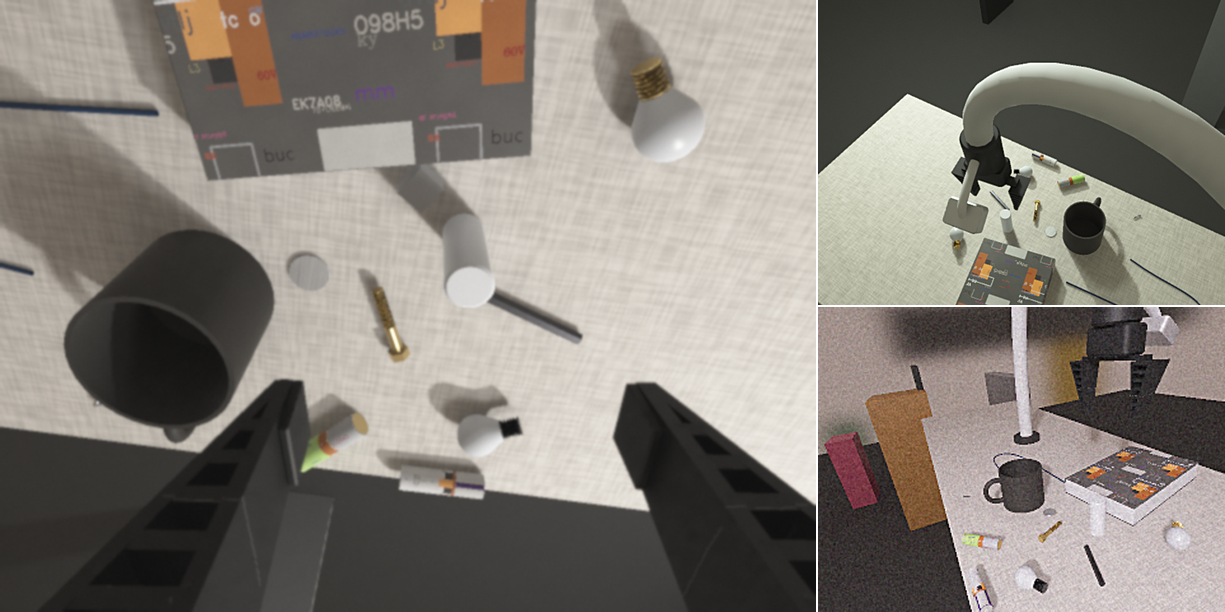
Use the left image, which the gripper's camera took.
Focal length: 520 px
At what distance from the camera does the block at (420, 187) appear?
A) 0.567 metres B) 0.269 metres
B) 0.269 metres
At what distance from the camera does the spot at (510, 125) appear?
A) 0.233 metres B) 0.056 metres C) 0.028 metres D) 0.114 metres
A) 0.233 metres
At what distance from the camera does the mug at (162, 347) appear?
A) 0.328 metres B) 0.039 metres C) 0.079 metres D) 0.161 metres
A) 0.328 metres
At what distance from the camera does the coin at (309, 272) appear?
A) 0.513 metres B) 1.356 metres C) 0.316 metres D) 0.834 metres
C) 0.316 metres
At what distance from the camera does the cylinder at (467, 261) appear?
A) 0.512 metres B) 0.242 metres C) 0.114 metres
B) 0.242 metres
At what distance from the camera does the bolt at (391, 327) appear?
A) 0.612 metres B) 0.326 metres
B) 0.326 metres
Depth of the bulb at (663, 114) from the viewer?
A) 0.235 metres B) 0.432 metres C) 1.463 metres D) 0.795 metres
A) 0.235 metres
